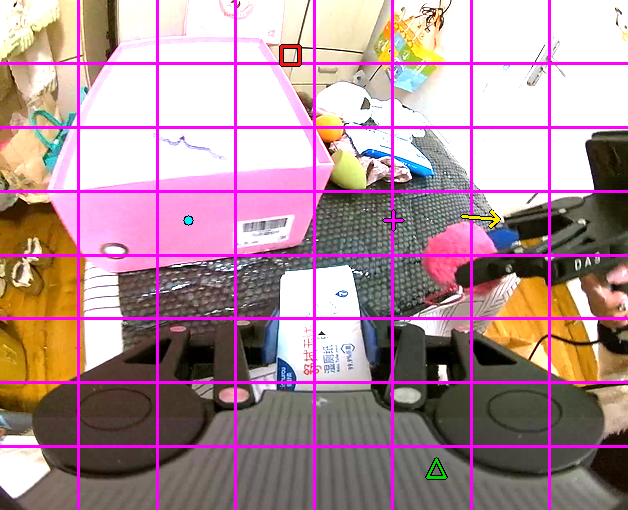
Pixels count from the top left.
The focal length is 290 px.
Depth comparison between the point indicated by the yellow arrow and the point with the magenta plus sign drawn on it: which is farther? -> That would be the point indicated by the yellow arrow.
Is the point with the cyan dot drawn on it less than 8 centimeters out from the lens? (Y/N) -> N
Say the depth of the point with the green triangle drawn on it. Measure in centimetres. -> The camera is 4 centimeters from the point with the green triangle drawn on it.
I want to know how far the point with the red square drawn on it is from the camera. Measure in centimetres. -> I'd estimate 102 centimeters.
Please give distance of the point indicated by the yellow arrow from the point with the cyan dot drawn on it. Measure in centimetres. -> About 45 centimeters, straight-line.
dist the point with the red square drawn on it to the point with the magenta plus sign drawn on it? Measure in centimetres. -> It's about 102 centimeters.
